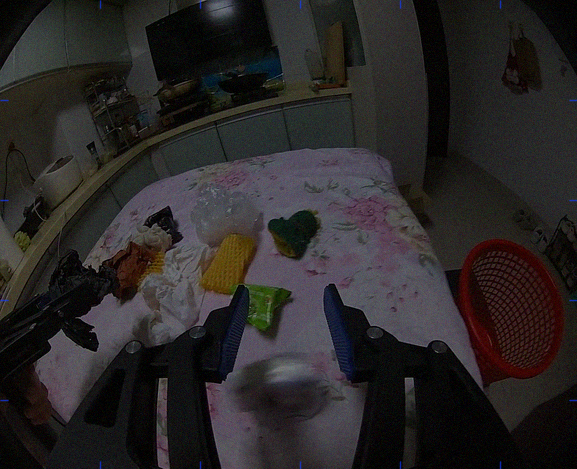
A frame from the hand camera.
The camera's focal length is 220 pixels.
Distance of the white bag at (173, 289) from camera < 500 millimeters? Yep.
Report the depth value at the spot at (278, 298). 204 millimeters.
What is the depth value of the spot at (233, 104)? 1124 millimeters.
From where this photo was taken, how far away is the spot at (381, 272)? 212 millimeters.
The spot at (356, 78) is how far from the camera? 843 millimeters.
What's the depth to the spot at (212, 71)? 1218 millimeters.
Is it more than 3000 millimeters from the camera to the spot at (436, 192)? Nope.
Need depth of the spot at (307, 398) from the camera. 138 millimeters.
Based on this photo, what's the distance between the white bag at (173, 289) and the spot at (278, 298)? 121 millimeters.
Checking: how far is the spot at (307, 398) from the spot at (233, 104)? 1384 millimeters.
